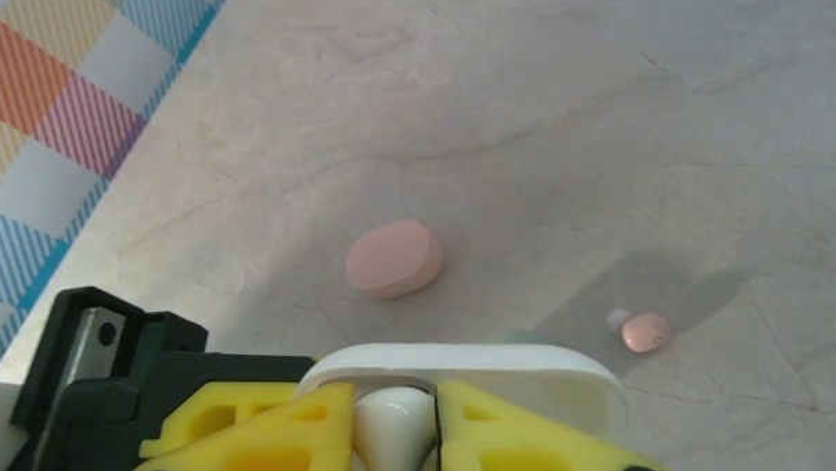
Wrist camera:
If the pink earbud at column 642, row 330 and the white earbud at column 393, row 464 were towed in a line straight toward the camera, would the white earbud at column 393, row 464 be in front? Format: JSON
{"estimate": "yes"}
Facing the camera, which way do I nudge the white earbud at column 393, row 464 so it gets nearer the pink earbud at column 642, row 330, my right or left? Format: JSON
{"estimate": "left"}
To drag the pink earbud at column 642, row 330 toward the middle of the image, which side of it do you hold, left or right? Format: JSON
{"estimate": "left"}
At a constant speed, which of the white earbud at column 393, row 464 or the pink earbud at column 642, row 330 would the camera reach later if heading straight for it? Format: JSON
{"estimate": "the pink earbud"}
